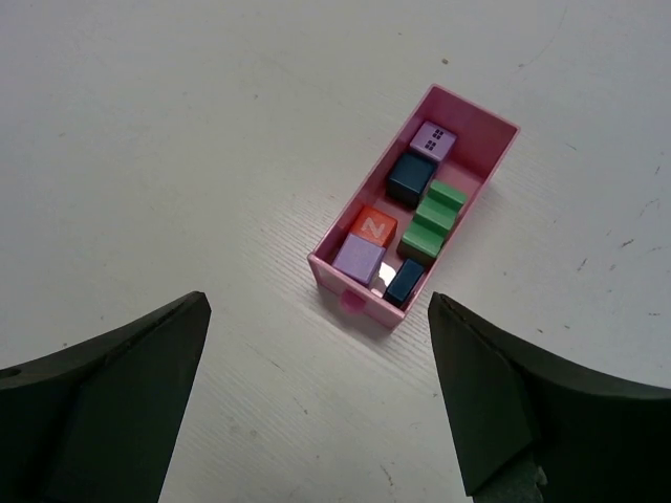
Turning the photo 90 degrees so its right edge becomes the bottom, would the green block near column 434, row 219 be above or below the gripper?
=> Below.
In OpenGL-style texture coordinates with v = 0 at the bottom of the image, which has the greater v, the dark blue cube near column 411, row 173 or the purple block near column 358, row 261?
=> The dark blue cube.
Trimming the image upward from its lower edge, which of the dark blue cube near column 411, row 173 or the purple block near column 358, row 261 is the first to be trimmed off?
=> The purple block.
